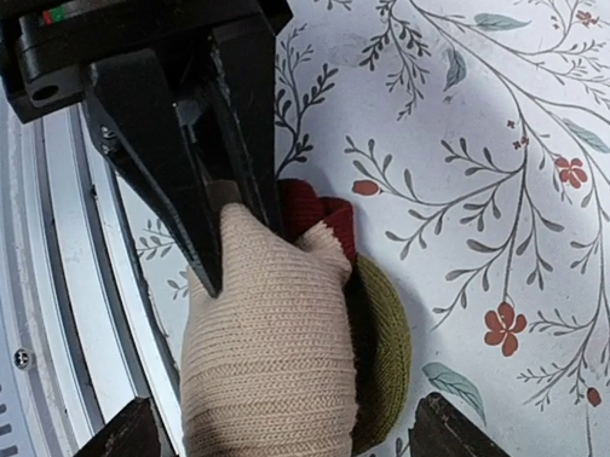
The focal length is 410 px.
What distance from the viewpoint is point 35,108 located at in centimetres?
10.7

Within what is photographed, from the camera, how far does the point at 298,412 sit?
9.6 cm

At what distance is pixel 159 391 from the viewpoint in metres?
0.153

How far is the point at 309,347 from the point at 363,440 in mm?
44

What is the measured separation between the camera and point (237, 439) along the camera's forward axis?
0.094 m

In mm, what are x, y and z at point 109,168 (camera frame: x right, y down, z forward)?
(-100, -30, 193)

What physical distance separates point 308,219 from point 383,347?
0.165ft

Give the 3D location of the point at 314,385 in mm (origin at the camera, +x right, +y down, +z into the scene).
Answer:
(3, 40, 101)

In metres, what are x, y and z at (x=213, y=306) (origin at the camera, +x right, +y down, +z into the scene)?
(-0.026, 0.023, 0.117)

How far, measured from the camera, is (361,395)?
129 mm

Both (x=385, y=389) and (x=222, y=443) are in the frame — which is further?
(x=385, y=389)

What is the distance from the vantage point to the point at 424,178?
0.162m

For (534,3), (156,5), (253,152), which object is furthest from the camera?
(534,3)

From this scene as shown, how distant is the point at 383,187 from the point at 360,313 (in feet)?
0.172

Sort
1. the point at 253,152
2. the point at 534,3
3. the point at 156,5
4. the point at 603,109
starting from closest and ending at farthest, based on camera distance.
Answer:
the point at 156,5
the point at 253,152
the point at 603,109
the point at 534,3

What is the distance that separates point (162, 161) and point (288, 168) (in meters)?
0.077

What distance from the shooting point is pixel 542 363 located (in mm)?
131

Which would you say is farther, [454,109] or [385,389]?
[454,109]

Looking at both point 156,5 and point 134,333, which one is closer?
point 156,5

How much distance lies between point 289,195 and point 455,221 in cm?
6.6

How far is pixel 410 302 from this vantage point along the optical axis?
0.485 feet

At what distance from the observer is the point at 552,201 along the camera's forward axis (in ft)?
0.489

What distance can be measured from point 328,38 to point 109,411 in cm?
20.5
